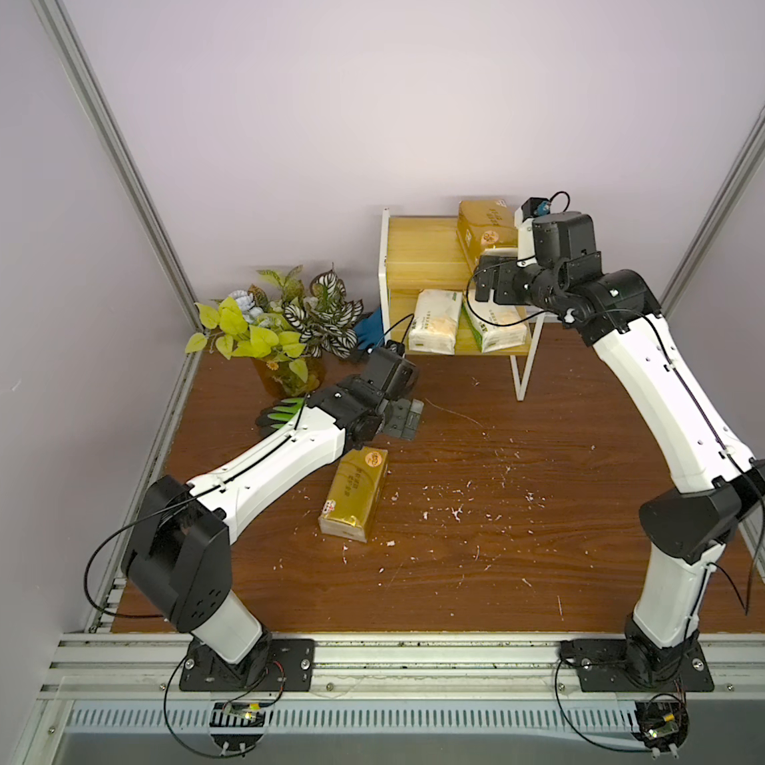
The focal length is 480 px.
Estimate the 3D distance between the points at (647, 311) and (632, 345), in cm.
4.5
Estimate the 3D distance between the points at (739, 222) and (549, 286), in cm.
66.9
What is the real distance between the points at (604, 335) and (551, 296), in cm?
9.1
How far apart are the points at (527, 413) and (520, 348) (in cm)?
18.4
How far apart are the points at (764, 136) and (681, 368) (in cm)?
67.2
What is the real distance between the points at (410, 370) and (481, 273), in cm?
17.1
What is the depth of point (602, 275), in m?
0.56
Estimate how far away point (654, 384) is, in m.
0.49
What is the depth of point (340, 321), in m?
0.93
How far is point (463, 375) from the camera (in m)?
1.12
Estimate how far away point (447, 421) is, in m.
1.05
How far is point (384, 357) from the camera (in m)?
0.65
